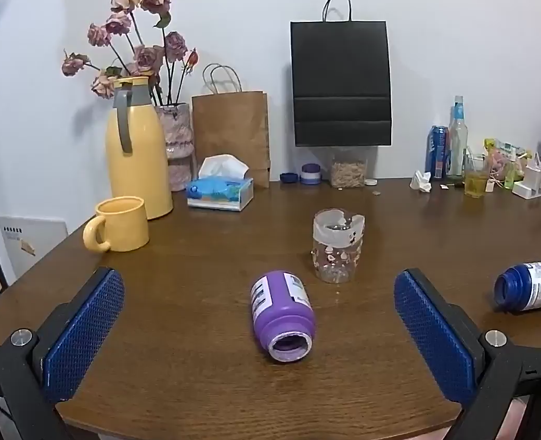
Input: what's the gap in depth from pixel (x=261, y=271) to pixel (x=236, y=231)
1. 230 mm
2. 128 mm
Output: 2. 128 mm
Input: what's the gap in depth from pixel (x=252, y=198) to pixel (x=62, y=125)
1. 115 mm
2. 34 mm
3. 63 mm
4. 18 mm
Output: 1. 115 mm
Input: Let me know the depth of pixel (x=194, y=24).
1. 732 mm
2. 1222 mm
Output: 1. 732 mm
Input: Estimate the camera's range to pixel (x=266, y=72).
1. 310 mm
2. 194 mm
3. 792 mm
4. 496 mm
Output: 3. 792 mm
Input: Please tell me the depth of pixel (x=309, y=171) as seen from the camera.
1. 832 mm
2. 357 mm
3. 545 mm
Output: 1. 832 mm
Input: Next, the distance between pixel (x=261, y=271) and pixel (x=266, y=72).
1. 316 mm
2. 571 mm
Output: 2. 571 mm
